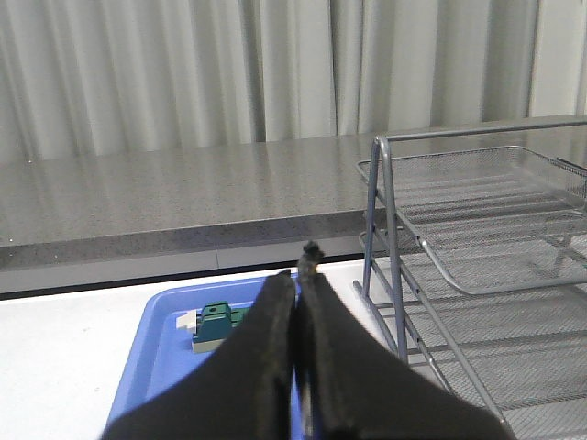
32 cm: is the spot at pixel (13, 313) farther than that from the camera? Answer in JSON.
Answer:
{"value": true}
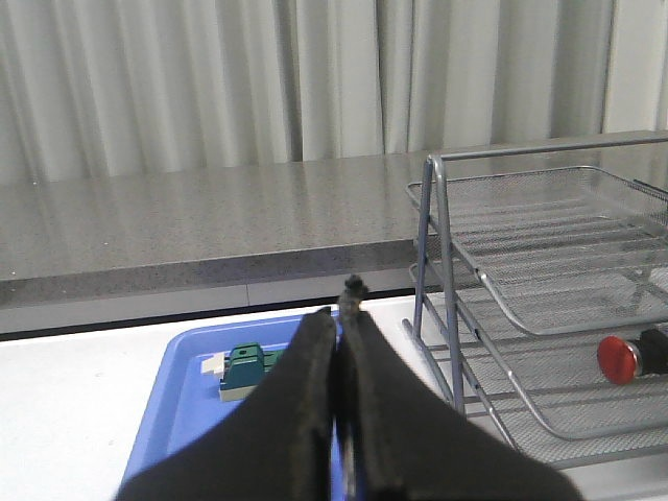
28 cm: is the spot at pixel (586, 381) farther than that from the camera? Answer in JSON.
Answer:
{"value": true}
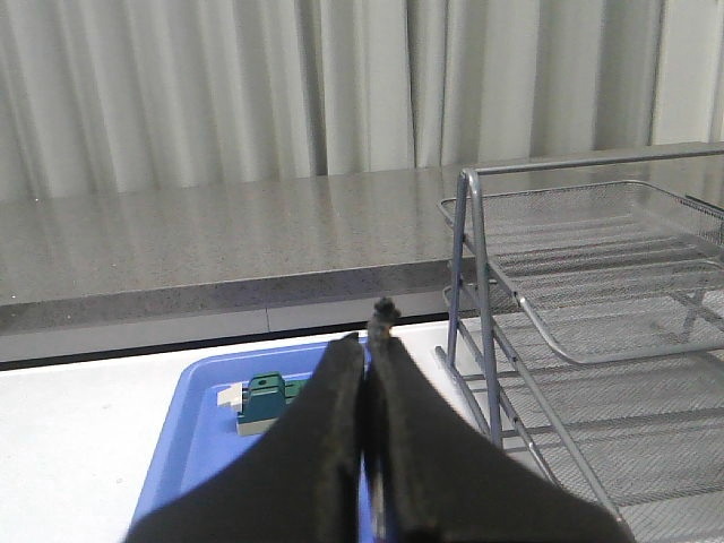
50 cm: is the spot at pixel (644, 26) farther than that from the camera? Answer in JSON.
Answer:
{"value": true}
